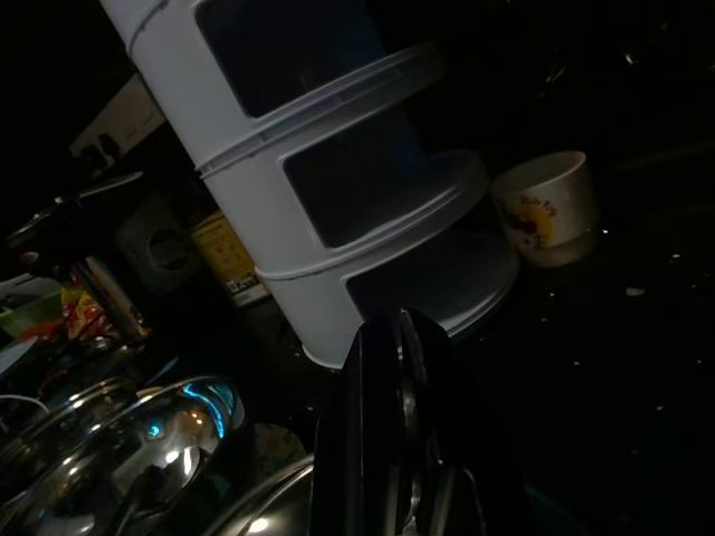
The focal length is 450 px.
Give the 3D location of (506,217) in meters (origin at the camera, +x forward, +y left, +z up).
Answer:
(0.407, -0.134, 0.032)

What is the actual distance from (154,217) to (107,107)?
0.929ft

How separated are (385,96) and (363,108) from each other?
18mm

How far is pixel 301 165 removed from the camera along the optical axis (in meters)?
0.339

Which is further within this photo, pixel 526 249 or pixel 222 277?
pixel 222 277

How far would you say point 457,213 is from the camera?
0.350 meters

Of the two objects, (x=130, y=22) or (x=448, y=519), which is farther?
(x=130, y=22)

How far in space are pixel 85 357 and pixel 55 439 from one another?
0.350 m

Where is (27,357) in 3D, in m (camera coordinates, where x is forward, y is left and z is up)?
(0.945, 0.687, -0.222)

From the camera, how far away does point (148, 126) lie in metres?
0.738

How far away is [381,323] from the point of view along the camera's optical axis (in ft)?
0.303

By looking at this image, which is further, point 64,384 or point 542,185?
point 64,384

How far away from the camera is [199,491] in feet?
0.775

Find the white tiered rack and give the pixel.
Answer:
(334, 190)

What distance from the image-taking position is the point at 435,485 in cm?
6.7

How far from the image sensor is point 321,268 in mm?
349

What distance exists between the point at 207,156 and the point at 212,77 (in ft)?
0.226

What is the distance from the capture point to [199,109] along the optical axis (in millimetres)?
332
